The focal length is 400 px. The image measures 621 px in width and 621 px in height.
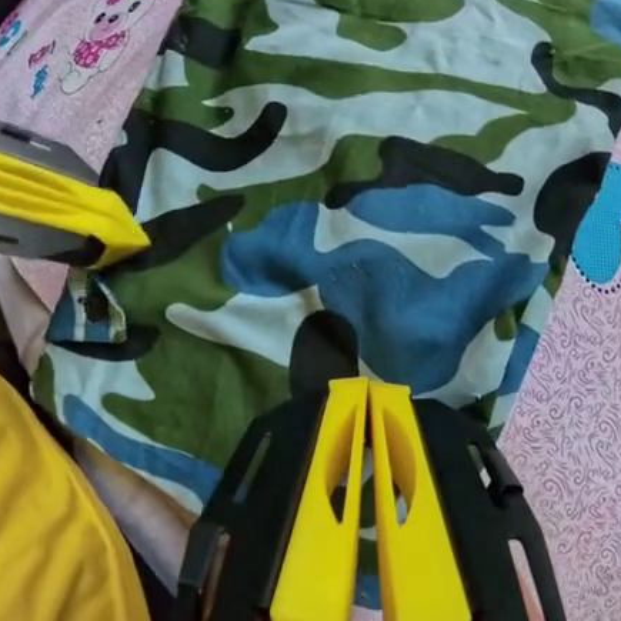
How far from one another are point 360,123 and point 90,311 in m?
0.184

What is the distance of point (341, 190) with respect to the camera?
194 millimetres

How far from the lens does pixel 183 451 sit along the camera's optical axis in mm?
204

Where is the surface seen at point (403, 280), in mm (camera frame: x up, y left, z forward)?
(14, -42, 181)

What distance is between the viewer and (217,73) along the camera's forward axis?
220 mm

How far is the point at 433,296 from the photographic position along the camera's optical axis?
17.7cm

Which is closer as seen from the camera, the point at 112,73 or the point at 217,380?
the point at 217,380

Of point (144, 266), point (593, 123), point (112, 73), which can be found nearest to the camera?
point (593, 123)

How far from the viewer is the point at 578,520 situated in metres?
0.150

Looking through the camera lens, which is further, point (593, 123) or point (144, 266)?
point (144, 266)

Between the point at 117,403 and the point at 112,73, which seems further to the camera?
the point at 112,73

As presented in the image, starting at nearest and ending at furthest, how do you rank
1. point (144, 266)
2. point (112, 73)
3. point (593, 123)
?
point (593, 123)
point (144, 266)
point (112, 73)

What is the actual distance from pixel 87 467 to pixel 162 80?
0.253 m

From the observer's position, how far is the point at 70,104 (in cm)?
32.7

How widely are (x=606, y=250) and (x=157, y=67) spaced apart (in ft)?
0.936

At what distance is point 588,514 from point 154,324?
0.252 meters

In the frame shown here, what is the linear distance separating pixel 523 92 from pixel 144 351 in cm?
24.7

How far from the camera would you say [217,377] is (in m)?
0.205

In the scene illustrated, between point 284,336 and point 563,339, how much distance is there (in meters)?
0.139

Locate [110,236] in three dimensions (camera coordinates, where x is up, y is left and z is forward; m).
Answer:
(0.040, 0.100, 0.190)

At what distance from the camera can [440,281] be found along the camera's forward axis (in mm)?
177

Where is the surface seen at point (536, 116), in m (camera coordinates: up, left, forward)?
(0.104, -0.110, 0.174)

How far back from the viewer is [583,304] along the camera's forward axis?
0.172 m
